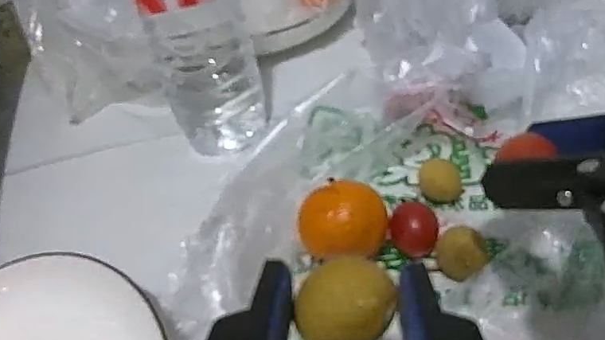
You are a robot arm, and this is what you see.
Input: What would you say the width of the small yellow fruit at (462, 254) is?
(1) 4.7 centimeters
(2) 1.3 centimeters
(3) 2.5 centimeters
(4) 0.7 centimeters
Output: 3
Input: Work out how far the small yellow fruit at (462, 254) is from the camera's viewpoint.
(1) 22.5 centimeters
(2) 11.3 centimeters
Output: 1
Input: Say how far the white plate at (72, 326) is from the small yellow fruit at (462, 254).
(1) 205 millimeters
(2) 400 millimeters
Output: 1
